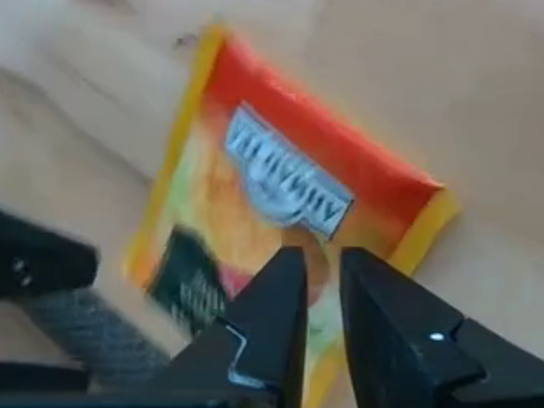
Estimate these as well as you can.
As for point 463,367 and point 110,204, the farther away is point 110,204.
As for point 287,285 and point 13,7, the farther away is point 13,7.
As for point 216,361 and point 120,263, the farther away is point 120,263.
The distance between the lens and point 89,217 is 0.169 m.
